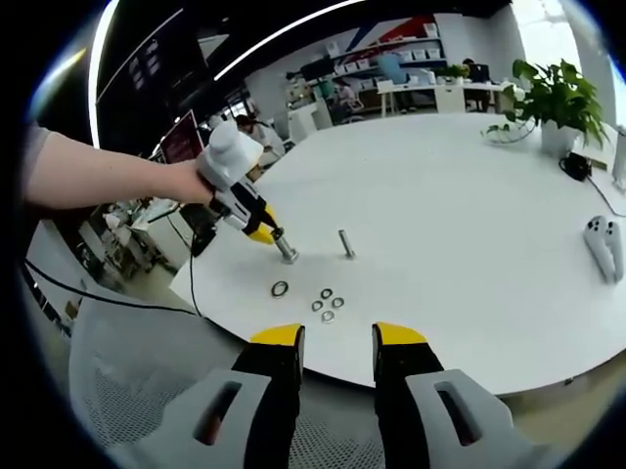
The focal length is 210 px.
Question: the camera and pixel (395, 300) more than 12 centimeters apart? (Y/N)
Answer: Y.

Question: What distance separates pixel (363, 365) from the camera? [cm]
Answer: That's 21.3 centimeters.

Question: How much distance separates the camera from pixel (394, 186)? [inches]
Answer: About 18.6 inches from the camera.

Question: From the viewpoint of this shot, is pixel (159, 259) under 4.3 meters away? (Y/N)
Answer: Y.

